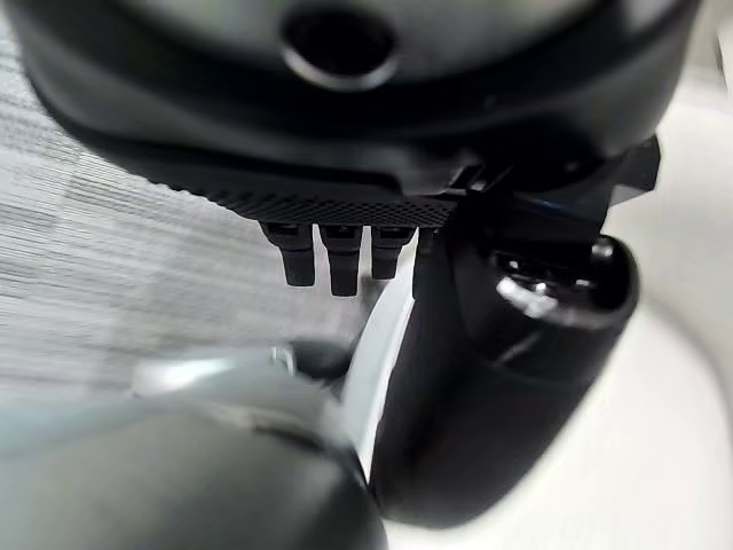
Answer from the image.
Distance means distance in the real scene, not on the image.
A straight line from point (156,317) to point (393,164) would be 60.5 cm long.
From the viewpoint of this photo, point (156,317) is 54.5 cm away.
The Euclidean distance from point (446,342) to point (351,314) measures 59.7 cm.
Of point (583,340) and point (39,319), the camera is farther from point (39,319).
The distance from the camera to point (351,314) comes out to 67.1 cm.
